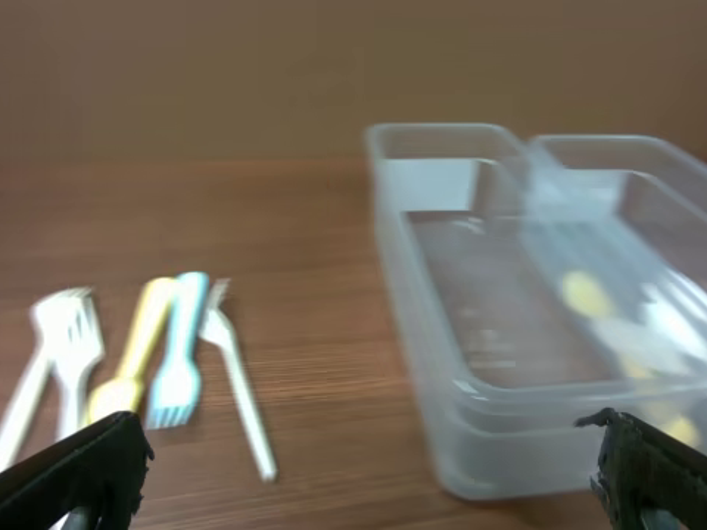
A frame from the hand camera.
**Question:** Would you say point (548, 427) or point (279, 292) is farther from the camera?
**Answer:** point (279, 292)

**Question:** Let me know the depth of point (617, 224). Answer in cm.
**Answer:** roughly 29.7 centimeters

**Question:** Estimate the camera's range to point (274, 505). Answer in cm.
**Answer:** roughly 24.9 centimeters

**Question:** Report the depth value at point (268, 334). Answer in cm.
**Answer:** roughly 35.2 centimeters

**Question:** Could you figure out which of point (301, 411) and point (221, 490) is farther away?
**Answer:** point (301, 411)

